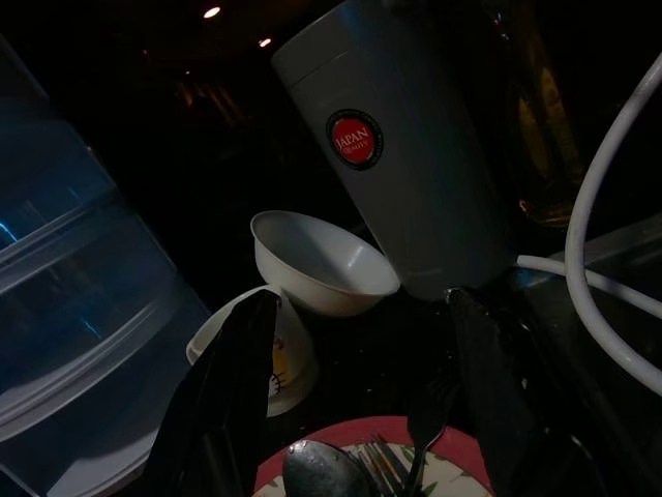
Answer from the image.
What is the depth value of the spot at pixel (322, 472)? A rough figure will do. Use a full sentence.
The distance from the camera to the spot at pixel (322, 472) is 23cm.
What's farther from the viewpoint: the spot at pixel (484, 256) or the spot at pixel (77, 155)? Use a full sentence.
Of the pair the spot at pixel (484, 256) and the spot at pixel (77, 155), the one farther out is the spot at pixel (77, 155).
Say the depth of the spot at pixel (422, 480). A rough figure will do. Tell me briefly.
The scene depth at the spot at pixel (422, 480) is 21cm.
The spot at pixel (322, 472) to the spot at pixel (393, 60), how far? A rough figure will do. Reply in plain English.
Straight-line distance, the spot at pixel (322, 472) to the spot at pixel (393, 60): 26cm.
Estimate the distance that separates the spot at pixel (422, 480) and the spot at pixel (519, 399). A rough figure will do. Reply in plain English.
Straight-line distance, the spot at pixel (422, 480) to the spot at pixel (519, 399): 16cm.
